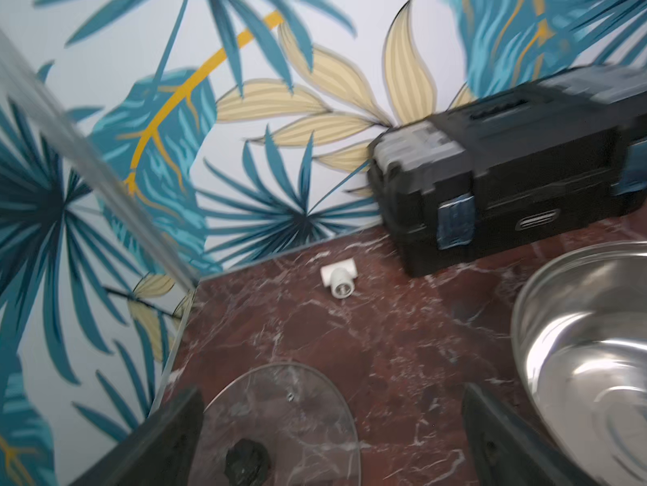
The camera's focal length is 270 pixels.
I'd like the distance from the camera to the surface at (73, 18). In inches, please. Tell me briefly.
Close to 15.5 inches.
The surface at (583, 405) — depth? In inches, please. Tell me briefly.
11.1 inches, roughly.
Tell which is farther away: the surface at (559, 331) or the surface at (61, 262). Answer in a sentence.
The surface at (61, 262) is further.
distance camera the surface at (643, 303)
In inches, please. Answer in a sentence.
Its depth is about 10.9 inches.
